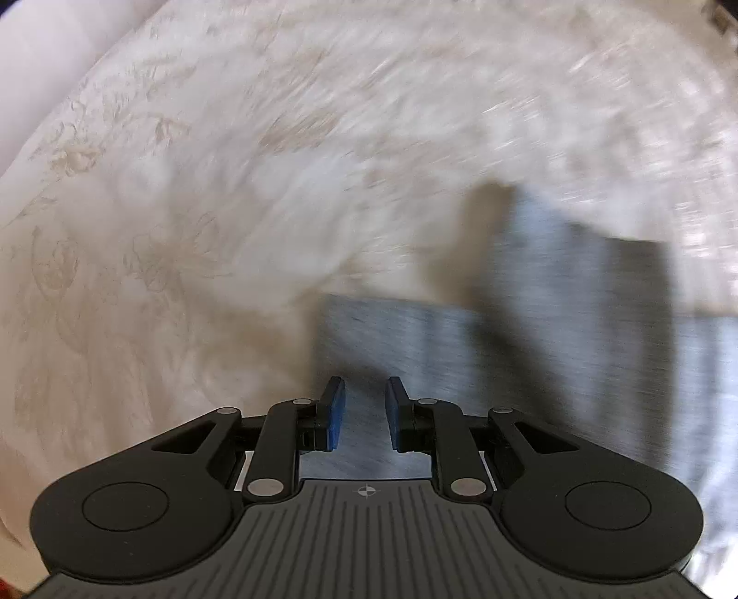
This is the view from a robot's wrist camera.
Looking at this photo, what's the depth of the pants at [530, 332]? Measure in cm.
15.8 cm.
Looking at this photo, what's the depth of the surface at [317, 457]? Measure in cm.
14.5 cm.
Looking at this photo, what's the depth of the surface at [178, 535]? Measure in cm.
4.3 cm.
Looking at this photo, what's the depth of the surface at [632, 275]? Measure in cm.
16.0 cm.
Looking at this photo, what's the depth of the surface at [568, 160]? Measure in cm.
20.4 cm.
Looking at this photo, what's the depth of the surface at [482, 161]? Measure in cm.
20.5 cm.
